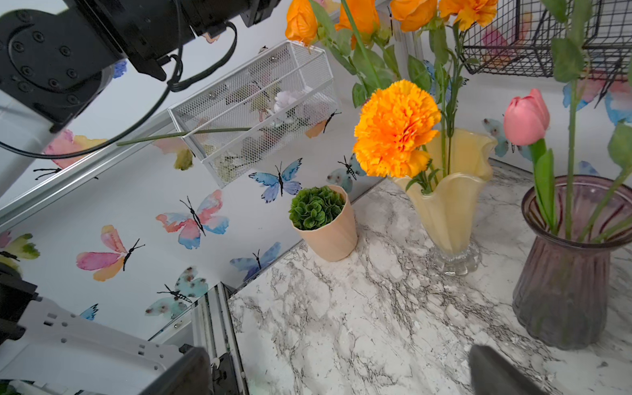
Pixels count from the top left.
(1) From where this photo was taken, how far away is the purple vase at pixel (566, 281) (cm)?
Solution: 27.5 centimeters.
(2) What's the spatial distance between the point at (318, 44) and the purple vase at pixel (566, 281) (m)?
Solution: 0.474 meters.
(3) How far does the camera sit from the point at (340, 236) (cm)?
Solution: 56.1 centimeters.
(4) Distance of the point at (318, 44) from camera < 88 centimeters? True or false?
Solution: True.
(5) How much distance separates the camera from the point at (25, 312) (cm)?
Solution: 29.4 centimeters.
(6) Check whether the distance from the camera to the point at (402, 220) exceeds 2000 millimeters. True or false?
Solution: False.
